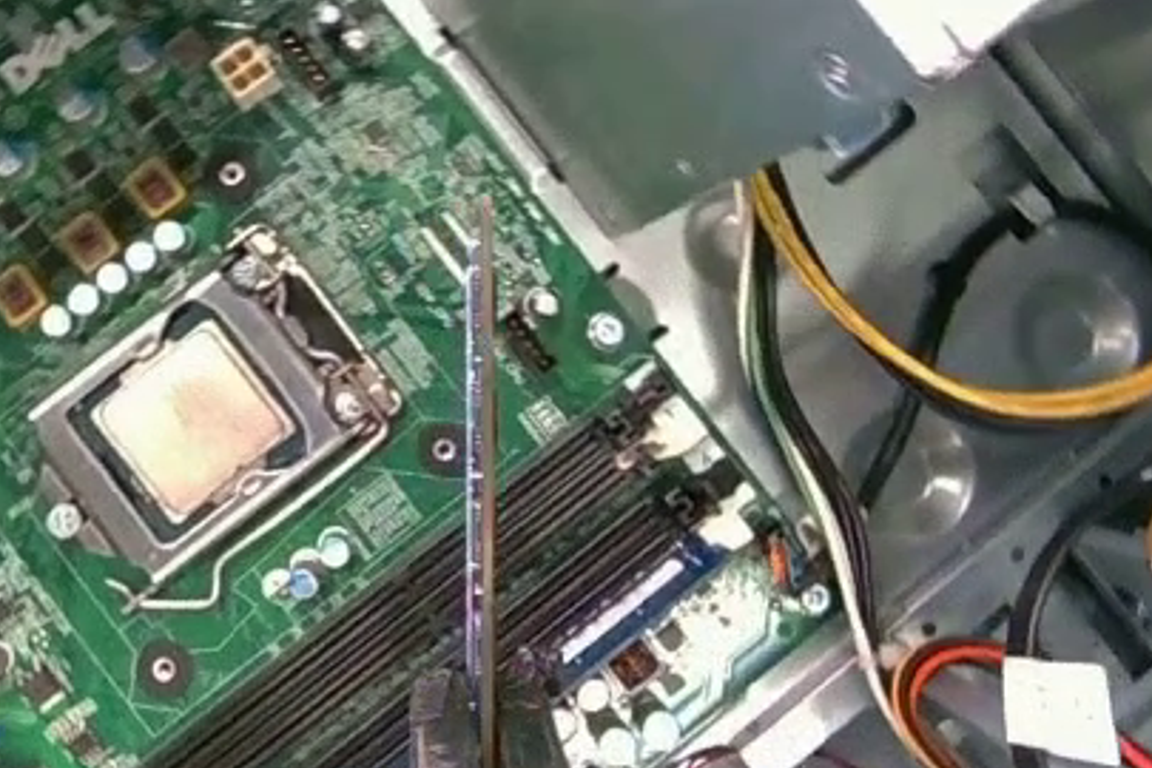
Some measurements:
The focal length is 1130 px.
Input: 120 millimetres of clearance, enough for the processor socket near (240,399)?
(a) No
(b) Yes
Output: b
